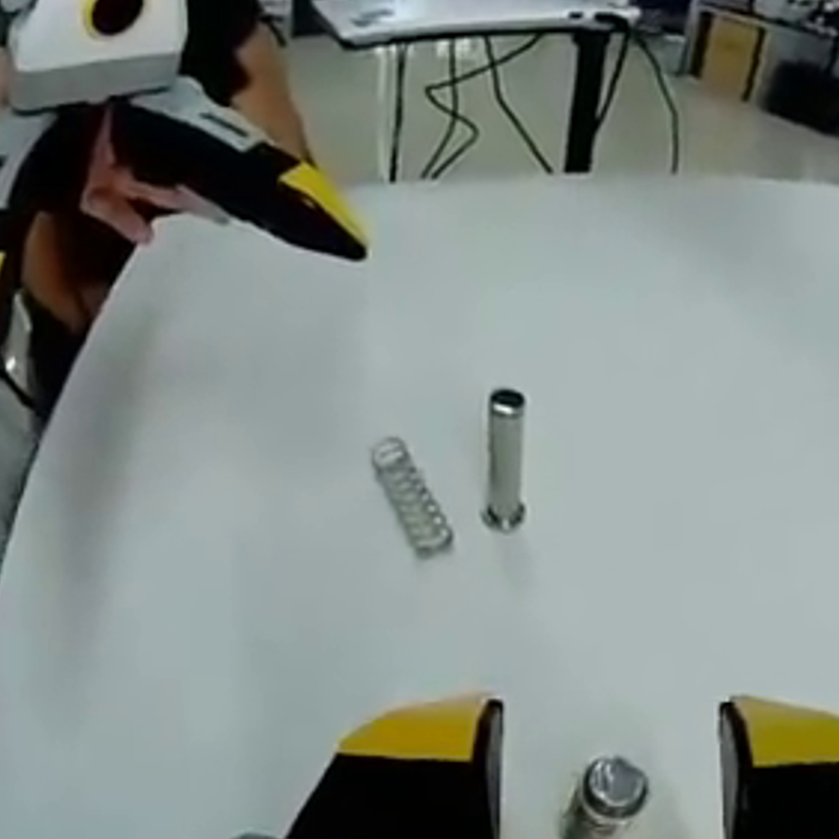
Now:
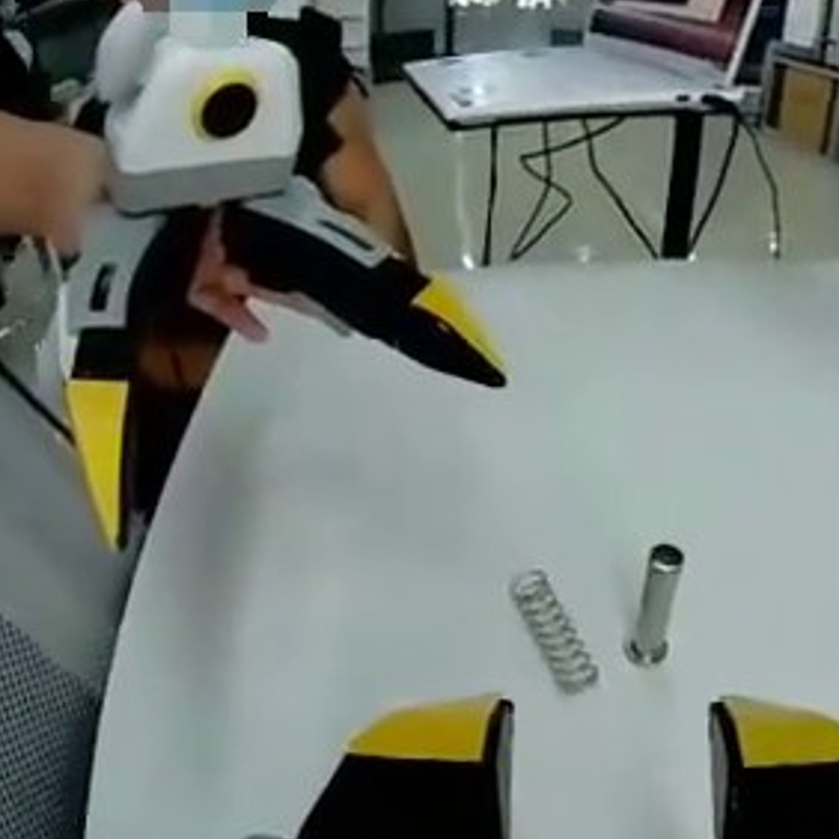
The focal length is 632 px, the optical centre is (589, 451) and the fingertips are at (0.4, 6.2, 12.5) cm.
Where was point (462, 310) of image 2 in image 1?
[335, 195]
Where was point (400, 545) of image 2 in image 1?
[273, 429]
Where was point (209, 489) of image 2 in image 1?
[100, 394]
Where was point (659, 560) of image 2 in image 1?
[499, 403]
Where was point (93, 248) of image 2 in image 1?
out of view
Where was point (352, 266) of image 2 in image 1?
[227, 151]
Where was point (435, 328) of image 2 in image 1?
[302, 205]
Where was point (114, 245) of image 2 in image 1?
[7, 141]
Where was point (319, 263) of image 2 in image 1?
[200, 154]
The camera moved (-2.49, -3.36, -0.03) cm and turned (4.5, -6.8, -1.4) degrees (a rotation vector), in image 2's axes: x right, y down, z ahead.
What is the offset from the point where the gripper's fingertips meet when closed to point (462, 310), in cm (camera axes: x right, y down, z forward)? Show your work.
Match in image 1: (335, 195)
Lens distortion: too large to triangulate
Depth by eye ≈ 23.1 cm
Right of the camera ≈ -4.8 cm
Down from the camera ≈ -5.3 cm
Offset = (right, down, depth) - fingertips = (-4.8, -5.3, 23.1) - (0.4, 6.2, 12.5) = (-5.2, -11.5, 10.6) cm
Would the fingertips close on that exact spot? no
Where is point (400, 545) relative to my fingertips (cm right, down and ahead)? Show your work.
Match in image 1: (273, 429)
Lens distortion: too large to triangulate
Depth by eye ≈ 27.5 cm
Right of the camera ≈ -8.6 cm
Down from the camera ≈ 4.3 cm
Offset = (right, down, depth) - fingertips = (-8.6, 4.3, 27.5) - (0.4, 6.2, 12.5) = (-9.0, -1.9, 15.0) cm
Would the fingertips close on that exact spot? no
